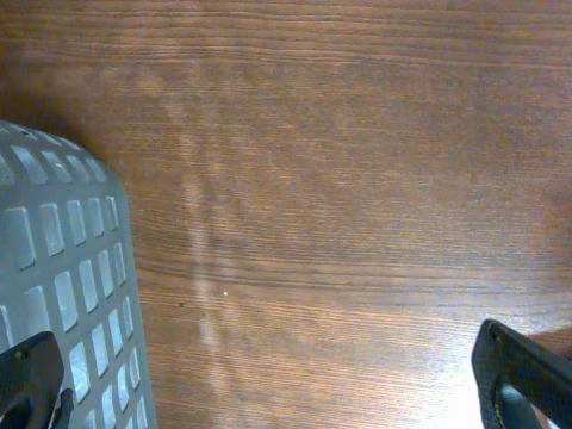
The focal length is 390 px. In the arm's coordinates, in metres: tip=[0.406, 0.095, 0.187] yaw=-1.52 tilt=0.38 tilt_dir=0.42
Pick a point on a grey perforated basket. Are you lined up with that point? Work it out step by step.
Grey perforated basket: at (7, 266)
Going straight down, the gripper lands at: (295, 233)
Offset right in the picture ~ -0.103 m
Offset up in the picture ~ 0.008 m, ignoring height (the point only appears below the landing spot because of the viewpoint)
Picture right, in the arm's axes = (cos(yaw), sin(yaw)) = (cos(-1.52), sin(-1.52)) = (0.051, -0.999)
Picture up, in the arm's axes = (-sin(yaw), cos(yaw)) = (0.999, 0.051)
Move = offset right * picture right + offset up * picture up = -0.103 * (0.051, -0.999) + 0.008 * (0.999, 0.051) = (0.003, 0.103) m
Goal = tip + move = (0.406, 0.095) + (0.003, 0.103) = (0.409, 0.198) m
Length of the move = sqrt(0.003**2 + 0.103**2) = 0.103 m
Lined up (within 0.02 m)? 0.103 >= 0.02, so no
